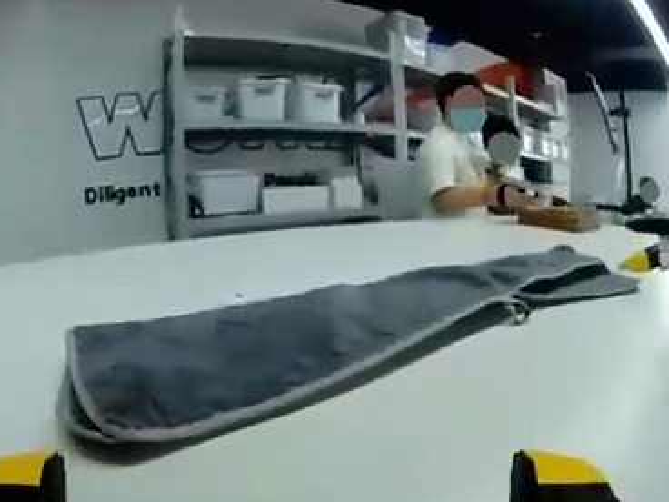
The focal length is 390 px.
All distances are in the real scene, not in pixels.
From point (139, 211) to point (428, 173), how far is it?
187.2cm

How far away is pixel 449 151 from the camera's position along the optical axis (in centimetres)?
159.4

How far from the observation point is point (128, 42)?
7.022 feet

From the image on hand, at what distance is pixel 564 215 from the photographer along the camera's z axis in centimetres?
119.1

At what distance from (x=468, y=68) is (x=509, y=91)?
0.836m

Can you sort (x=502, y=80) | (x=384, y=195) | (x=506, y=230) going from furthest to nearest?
(x=502, y=80) → (x=384, y=195) → (x=506, y=230)

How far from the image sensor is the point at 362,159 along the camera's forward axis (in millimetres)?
3176

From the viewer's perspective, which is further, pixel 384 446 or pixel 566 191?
pixel 566 191

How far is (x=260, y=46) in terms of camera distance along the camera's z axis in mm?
2199

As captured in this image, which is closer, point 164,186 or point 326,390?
point 326,390

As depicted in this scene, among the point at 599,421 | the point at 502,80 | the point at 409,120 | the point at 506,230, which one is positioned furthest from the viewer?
the point at 502,80

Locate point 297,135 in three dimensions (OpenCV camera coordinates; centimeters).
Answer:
(-27.2, -90.0, 290.3)

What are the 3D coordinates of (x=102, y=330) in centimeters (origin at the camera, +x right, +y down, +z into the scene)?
(-17.3, 5.7, 24.8)

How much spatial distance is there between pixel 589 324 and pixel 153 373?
39.5 cm

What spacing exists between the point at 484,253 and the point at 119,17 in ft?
9.164

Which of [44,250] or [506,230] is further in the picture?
[44,250]

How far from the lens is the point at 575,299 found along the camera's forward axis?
409mm

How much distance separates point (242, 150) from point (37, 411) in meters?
2.704

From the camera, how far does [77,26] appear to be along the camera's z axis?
1.907 meters

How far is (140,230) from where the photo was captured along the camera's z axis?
238.4 cm

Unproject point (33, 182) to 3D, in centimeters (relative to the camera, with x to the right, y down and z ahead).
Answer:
(-192.3, -50.4, 192.6)

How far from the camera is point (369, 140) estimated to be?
3188mm

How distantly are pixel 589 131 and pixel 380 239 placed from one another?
572.4cm
